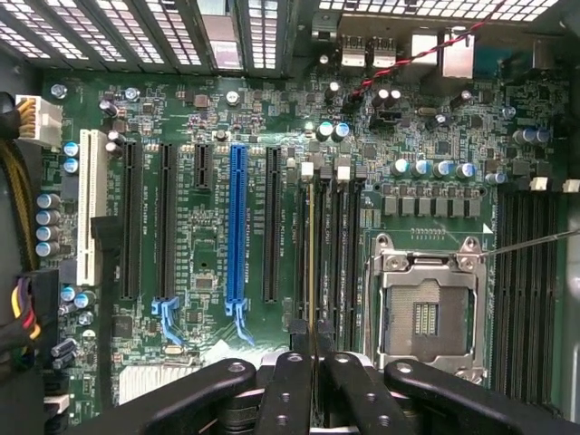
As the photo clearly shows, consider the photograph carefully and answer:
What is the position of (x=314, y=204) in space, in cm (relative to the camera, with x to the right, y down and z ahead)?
(1.5, -1.0, 21.1)

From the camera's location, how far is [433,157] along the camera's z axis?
218 mm

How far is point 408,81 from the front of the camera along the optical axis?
0.212m

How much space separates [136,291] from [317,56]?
0.173 m

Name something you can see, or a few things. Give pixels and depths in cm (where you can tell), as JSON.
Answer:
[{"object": "motherboard", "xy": [209, 109], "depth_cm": 21.1}, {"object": "ram", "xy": [311, 263]}, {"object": "empty CPU socket", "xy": [425, 313], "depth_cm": 21.7}]

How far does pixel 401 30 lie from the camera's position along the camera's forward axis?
18.9cm

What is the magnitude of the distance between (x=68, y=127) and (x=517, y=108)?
0.895 feet

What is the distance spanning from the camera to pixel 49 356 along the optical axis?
0.650 ft

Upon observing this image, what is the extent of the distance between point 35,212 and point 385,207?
201 mm

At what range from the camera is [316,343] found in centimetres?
13.3

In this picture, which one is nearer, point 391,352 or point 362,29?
point 362,29

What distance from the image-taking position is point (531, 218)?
0.218 meters

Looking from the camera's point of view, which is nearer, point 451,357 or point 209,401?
point 209,401

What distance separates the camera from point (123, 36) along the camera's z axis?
0.551ft

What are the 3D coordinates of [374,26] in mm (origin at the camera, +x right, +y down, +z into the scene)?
(45, -103, 186)

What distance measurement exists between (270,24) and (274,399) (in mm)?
146

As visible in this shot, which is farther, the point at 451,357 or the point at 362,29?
the point at 451,357

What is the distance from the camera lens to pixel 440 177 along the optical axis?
21.8 cm
